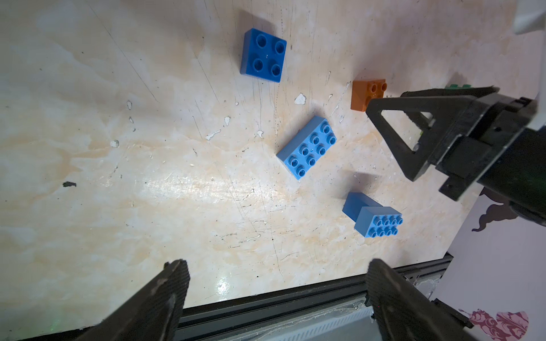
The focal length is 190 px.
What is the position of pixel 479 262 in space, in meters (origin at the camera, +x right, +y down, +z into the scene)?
(0.622, 0.283, 0.580)

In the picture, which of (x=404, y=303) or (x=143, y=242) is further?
(x=143, y=242)

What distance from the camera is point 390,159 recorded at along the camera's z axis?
307 millimetres

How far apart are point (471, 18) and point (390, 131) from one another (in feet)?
0.876

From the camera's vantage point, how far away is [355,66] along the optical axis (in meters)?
0.220

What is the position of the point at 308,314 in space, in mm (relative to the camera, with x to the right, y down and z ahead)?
(61, 260, 350)

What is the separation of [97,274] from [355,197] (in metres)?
0.306

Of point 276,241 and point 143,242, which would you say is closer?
point 143,242

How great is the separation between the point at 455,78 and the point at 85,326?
56.9 centimetres

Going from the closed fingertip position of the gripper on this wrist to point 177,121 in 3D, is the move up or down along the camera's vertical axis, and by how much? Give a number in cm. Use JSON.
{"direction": "up", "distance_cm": 8.4}

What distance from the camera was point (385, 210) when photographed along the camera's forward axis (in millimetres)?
260

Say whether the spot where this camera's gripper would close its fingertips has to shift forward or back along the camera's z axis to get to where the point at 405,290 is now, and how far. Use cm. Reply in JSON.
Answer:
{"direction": "back", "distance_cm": 2.3}

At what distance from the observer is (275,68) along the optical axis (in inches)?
6.35

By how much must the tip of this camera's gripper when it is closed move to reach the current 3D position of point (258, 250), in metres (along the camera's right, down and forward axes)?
(-0.022, 0.057, 0.155)

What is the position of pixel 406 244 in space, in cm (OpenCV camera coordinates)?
(30.8, 17.7, 44.5)

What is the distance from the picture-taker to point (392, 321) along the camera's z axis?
0.078 metres

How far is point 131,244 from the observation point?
179 mm

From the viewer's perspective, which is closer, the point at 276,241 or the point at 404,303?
the point at 404,303

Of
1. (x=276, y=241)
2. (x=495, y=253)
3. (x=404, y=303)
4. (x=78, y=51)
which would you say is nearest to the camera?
(x=404, y=303)

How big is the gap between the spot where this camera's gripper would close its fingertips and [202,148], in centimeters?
12.4

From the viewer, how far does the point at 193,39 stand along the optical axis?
148 millimetres

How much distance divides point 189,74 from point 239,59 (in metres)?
0.044

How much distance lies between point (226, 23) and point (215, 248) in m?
0.212

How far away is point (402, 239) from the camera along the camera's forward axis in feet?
1.398

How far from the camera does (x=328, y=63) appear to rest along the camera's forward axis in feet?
0.670

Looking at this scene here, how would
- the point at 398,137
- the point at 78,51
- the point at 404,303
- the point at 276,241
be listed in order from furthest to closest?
the point at 276,241, the point at 398,137, the point at 78,51, the point at 404,303

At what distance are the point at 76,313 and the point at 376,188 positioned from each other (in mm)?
393
